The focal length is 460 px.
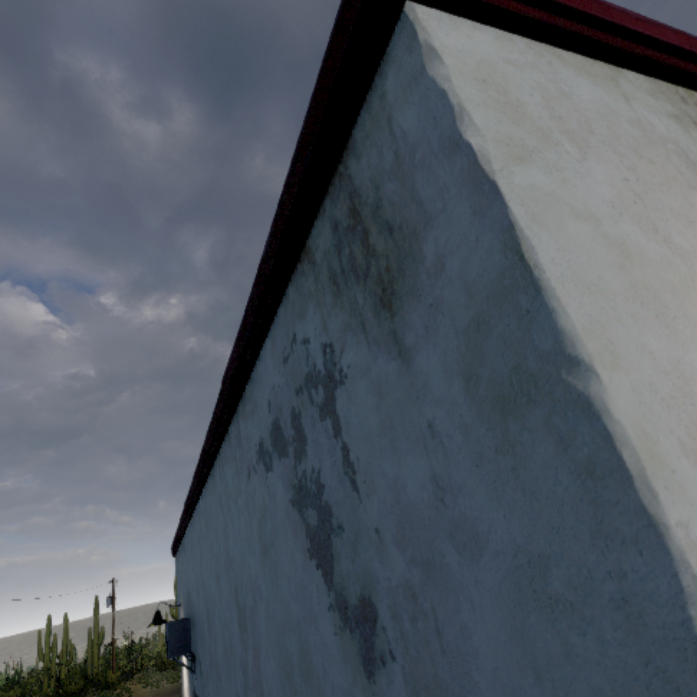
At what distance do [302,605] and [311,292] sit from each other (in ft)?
5.09

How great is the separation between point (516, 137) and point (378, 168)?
0.46 meters

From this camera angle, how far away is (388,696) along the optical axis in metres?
1.48

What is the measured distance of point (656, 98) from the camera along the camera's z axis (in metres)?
1.66

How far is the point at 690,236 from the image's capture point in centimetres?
121

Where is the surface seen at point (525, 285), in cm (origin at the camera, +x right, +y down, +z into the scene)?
(35, -13, 94)

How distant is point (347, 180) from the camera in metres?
1.70

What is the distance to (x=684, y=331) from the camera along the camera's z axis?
3.23 ft

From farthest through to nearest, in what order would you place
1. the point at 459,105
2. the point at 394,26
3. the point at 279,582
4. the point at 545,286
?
the point at 279,582, the point at 394,26, the point at 459,105, the point at 545,286

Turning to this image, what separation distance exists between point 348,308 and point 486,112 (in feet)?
2.56

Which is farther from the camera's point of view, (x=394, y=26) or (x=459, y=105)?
(x=394, y=26)

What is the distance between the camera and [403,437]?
4.51 feet

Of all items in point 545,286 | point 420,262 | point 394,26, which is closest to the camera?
point 545,286

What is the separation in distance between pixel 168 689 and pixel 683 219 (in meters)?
37.8

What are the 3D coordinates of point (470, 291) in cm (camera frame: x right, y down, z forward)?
(28, -13, 109)

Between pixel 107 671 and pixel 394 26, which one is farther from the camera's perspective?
pixel 107 671

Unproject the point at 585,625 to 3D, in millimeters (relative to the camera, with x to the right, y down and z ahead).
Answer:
(419, 492, 822)

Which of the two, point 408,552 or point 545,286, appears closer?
point 545,286

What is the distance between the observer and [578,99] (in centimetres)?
140

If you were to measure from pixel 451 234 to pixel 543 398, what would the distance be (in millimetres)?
468

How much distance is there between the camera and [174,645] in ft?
24.6

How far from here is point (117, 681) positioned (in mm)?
34303

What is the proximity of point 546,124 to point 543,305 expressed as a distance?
2.07 feet
